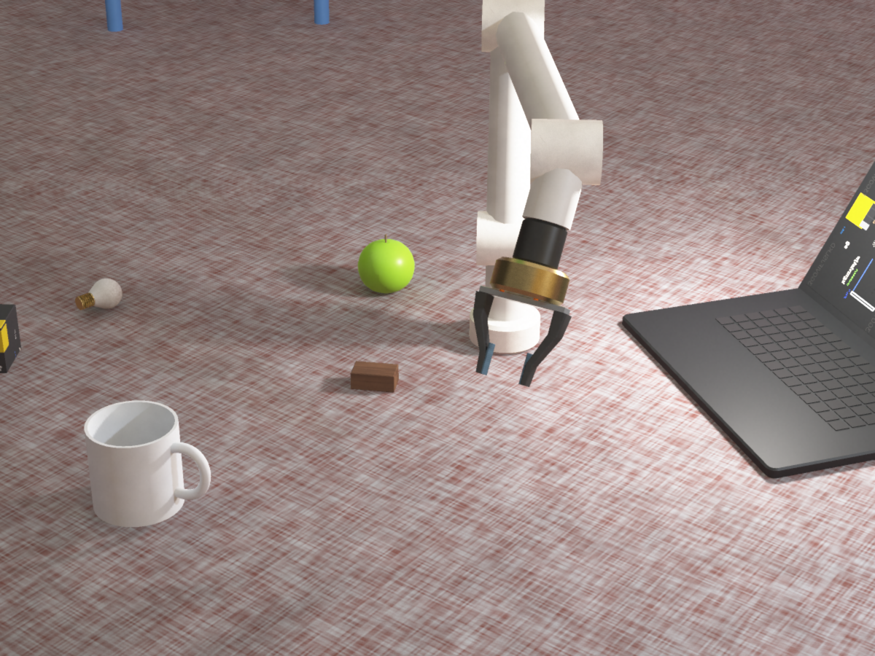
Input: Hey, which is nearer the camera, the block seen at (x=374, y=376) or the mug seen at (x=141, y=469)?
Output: The mug.
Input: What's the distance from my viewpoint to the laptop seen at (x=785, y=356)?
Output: About 1.73 m.
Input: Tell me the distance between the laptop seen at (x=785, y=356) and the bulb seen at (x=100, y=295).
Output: About 0.79 m.
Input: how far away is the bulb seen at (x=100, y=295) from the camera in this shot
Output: About 1.83 m.
